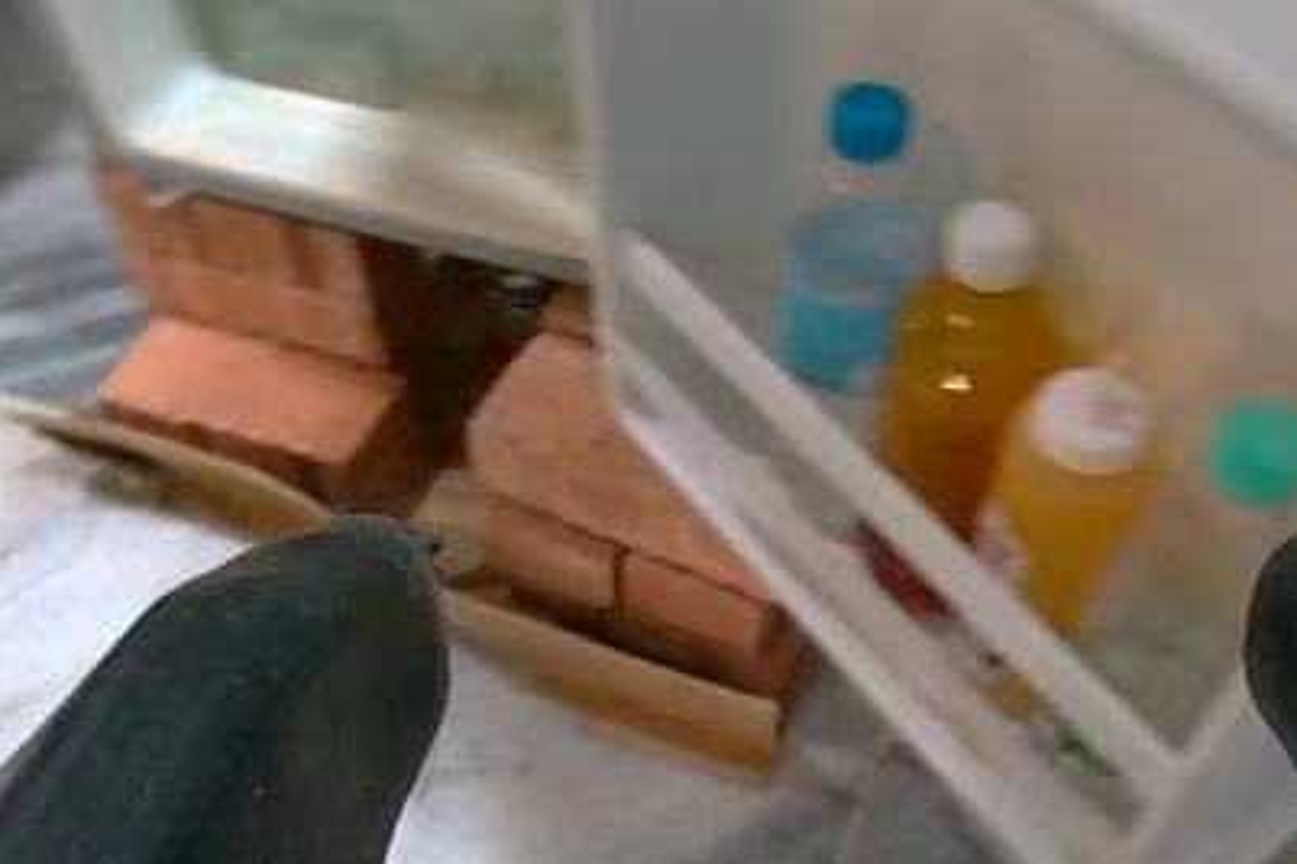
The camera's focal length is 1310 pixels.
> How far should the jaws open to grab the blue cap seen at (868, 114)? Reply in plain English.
Measured across, the blue cap seen at (868, 114) comes to 29 millimetres.
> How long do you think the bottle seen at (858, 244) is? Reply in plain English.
Lengthwise, the bottle seen at (858, 244) comes in at around 122 millimetres.
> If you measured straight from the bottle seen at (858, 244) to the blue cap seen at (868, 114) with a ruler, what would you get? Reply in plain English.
As the crow flies, the bottle seen at (858, 244) to the blue cap seen at (868, 114) is 53 millimetres.
